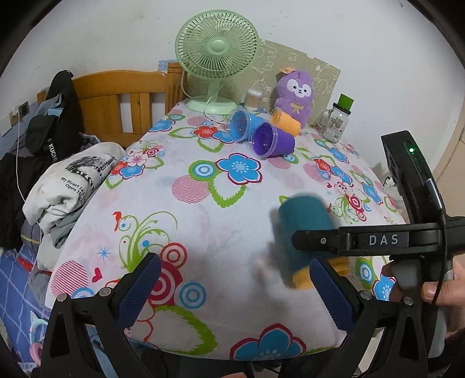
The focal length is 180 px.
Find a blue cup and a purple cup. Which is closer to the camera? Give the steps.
Blue cup: pixel (243, 122), depth ≈ 37.7 cm
Purple cup: pixel (281, 146), depth ≈ 33.4 cm
Comparison: 33.4 < 37.7
Closer: purple cup
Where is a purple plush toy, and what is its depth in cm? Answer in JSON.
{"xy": [294, 88], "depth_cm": 49.2}
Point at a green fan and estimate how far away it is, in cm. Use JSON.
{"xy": [214, 51], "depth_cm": 32.0}
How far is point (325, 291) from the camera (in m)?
0.082
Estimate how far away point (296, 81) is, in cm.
48.6
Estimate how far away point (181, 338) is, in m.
0.124
